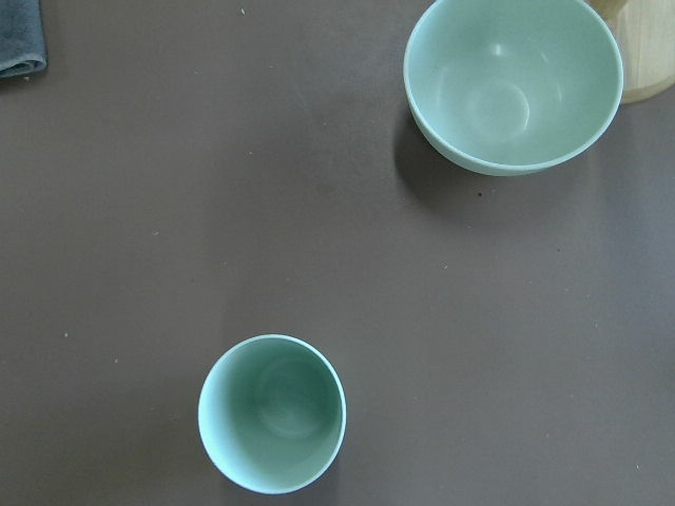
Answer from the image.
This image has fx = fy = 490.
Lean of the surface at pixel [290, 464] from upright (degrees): 5
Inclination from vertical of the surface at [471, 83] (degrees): 76
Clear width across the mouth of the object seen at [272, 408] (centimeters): 7.2
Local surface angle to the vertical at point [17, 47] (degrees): 84
